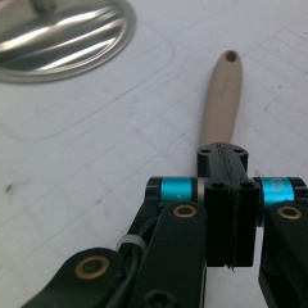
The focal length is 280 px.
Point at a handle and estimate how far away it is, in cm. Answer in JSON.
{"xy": [220, 107], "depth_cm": 19.1}
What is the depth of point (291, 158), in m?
0.181
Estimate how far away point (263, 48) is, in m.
0.242
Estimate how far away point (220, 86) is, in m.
0.200
